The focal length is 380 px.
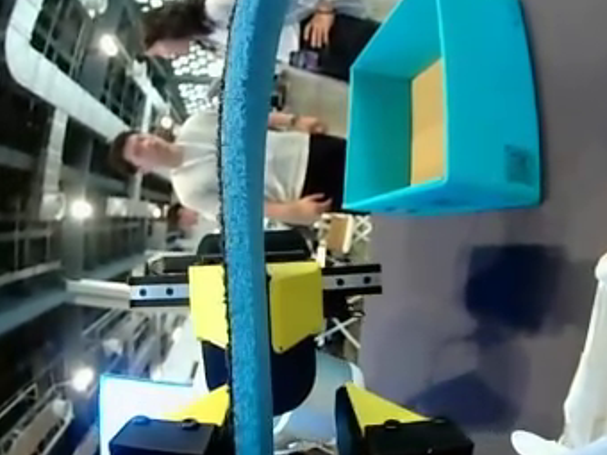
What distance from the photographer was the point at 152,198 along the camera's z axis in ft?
23.976

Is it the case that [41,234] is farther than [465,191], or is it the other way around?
[41,234]

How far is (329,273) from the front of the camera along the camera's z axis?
7.64 inches

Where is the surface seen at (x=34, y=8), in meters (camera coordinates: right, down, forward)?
(-3.811, -3.252, 3.686)

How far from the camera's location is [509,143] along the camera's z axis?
14.53 inches

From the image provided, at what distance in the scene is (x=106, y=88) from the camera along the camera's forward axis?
6327 millimetres

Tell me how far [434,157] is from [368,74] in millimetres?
224

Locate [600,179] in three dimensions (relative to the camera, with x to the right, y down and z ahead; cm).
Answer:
(29.7, -5.3, 28.8)

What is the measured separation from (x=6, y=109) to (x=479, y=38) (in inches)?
243.60

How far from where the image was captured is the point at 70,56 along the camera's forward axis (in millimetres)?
5119

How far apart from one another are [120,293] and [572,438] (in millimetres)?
7033

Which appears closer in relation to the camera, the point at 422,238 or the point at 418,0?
the point at 418,0

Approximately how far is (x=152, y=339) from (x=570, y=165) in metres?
7.601

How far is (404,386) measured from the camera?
26.49 inches

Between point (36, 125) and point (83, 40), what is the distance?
1789 millimetres

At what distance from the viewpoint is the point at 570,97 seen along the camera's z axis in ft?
1.072

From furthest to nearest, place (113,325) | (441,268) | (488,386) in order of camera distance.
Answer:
(113,325), (441,268), (488,386)

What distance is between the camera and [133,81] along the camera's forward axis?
6.767 metres

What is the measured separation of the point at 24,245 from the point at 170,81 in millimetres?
4250

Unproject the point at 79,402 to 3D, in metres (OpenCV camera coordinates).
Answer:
(-4.300, 3.312, 5.711)

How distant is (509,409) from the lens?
37.6cm

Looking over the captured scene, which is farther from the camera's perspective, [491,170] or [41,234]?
[41,234]

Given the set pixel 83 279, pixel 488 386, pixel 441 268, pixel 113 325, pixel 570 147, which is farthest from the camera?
pixel 113 325
